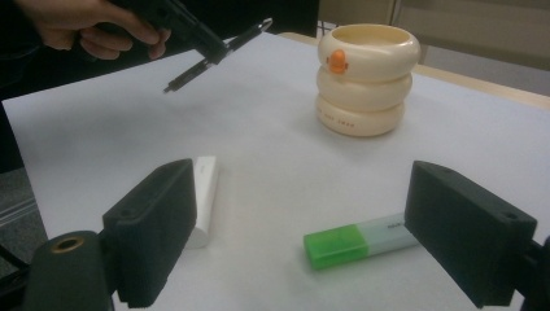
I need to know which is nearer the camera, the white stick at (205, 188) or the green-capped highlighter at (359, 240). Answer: The green-capped highlighter
